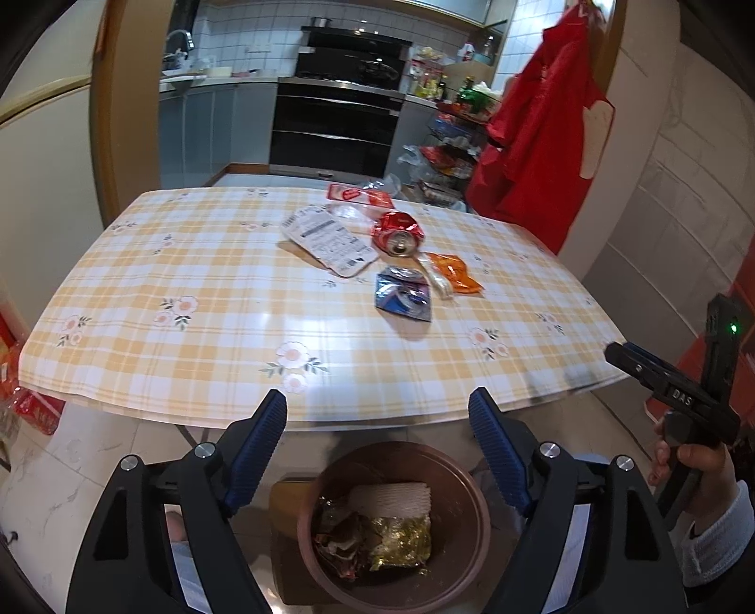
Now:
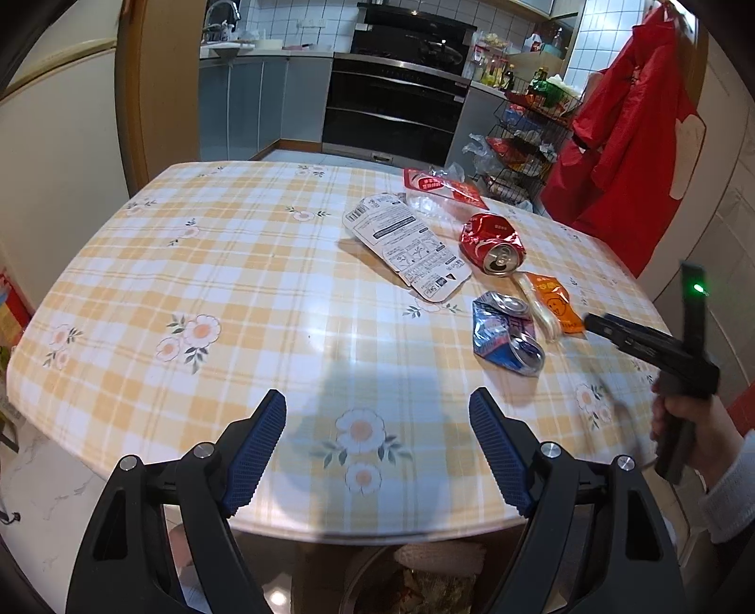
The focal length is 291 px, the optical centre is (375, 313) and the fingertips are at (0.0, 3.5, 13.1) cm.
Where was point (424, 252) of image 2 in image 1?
[341, 244]
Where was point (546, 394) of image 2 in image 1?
[438, 333]
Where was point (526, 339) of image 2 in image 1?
[415, 293]
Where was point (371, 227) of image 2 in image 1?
[299, 230]
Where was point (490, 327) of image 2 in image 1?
[388, 289]
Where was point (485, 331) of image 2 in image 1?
[383, 292]
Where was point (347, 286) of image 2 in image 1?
[283, 271]
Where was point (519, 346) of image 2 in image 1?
[408, 298]
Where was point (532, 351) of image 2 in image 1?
[417, 300]
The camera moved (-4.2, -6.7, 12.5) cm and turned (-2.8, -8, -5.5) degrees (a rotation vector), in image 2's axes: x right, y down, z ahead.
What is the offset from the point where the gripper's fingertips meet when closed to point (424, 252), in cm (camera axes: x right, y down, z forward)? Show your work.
In image 1: (341, 244)
Lens distortion: too large to triangulate
Depth by eye ≈ 36.6 cm
Right of the camera ≈ 6.4 cm
Down from the camera ≈ -7.9 cm
Offset = (right, down, depth) - fingertips = (6.4, -7.9, 36.6) - (0.0, 3.5, 13.1) = (6.4, -11.4, 23.5) cm
Between the fingers? no
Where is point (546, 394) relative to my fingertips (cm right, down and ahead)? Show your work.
In image 1: (438, 333)
Lens distortion: too large to triangulate
Depth by eye ≈ 26.7 cm
Right of the camera ≈ 18.5 cm
Down from the camera ≈ 8.7 cm
Offset = (right, down, depth) - fingertips = (18.5, 8.7, 26.7) - (0.0, 3.5, 13.1) = (18.5, 5.2, 13.6) cm
Between the fingers? no
